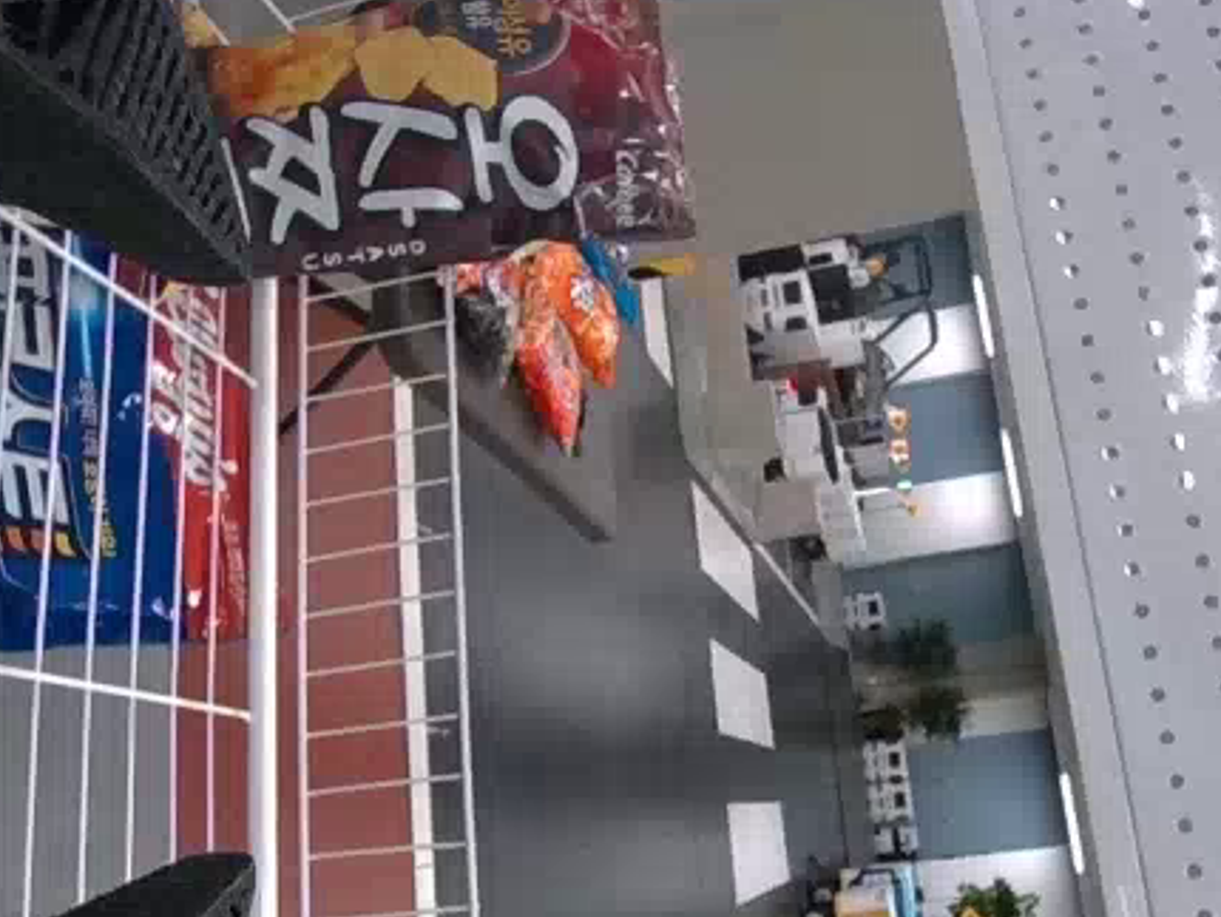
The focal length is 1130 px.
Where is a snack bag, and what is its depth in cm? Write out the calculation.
Location: (461, 129)
Edge pixels: (424, 4), (473, 260)
Span in the image = √((473 − 424)² + (260 − 4)²) = 261 px
Actual span ≈ 10.6 cm
Depth = focal length × actual span ÷ span in the image = 1130 × 10.6 ÷ 261 = 45.9 cm
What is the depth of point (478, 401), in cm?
131.6
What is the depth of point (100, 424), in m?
0.472
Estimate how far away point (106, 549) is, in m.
0.470
